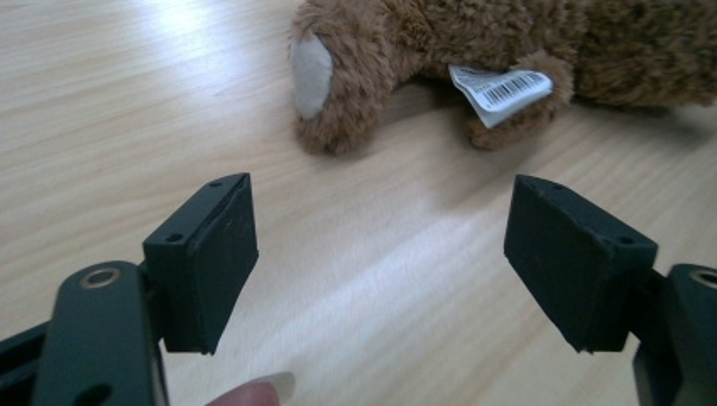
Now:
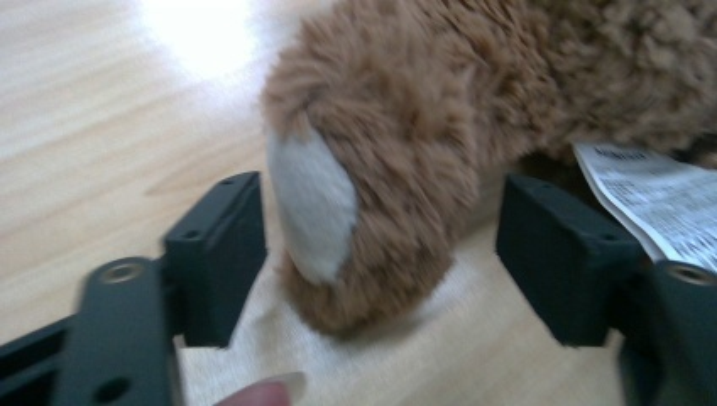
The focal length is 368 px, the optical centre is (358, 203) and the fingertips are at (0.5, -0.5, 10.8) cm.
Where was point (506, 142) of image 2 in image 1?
[408, 57]
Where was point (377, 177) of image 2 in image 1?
[341, 51]
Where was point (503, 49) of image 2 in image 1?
[400, 7]
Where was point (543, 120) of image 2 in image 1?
[426, 46]
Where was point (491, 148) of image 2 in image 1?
[401, 59]
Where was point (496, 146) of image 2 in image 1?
[403, 58]
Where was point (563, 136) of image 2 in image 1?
[440, 57]
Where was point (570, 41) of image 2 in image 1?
[432, 5]
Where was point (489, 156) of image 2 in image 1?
[400, 63]
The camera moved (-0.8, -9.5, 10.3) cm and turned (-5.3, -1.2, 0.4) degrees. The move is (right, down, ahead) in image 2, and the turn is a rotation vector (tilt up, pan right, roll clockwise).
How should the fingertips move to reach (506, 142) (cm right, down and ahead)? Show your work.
In image 1: (408, 57)
Lens distortion: small
Corrected for the turn = (408, 57) rotated by (5.3, 1.2, -0.4) degrees = (417, 15)
Disparity in y = 15 - 142 = -127 px
Pixels from centre = 15 - 203 = -188 px
Depth = (focal length * move down - pixels from centre * move ahead) / disparity = (368 * (-9.5) - (-188) * 10.3) / (-127) = (-3496 - (-1936.4)) / (-127) = -1559.6 / (-127) = 12.3 cm
Right of the camera = (x - centre x) * depth / focal length = (506 - 358) * 12.3 / 368 = 4.9 cm
Down from the camera = (y - centre y) * depth / focal length = (142 - 203) * 12.3 / 368 = -2.0 cm
From the fingertips = (right, down, depth) - fingertips = (4.9, -2.0, 12.3) - (0.5, -0.5, 10.8) = (4.4, -1.5, 1.5) cm
Between the fingers? no
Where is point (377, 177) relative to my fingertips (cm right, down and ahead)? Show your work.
In image 1: (341, 51)
Lens distortion: small
Corrected for the turn = (341, 51) rotated by (5.3, 1.2, -0.4) degrees = (347, 10)
Disparity in y = 10 - 177 = -167 px
Pixels from centre = 10 - 203 = -193 px
Depth = (focal length * move down - pixels from centre * move ahead) / disparity = (368 * (-9.5) - (-193) * 10.3) / (-167) = (-3496 - (-1987.9)) / (-167) = -1508.1 / (-167) = 9.0 cm
Right of the camera = (x - centre x) * depth / focal length = (377 - 358) * 9.0 / 368 = 0.5 cm
Down from the camera = (y - centre y) * depth / focal length = (177 - 203) * 9.0 / 368 = -0.6 cm
From the fingertips = (right, down, depth) - fingertips = (0.5, -0.6, 9.0) - (0.5, -0.5, 10.8) = (0.0, -0.1, -1.8) cm
Between the fingers? yes
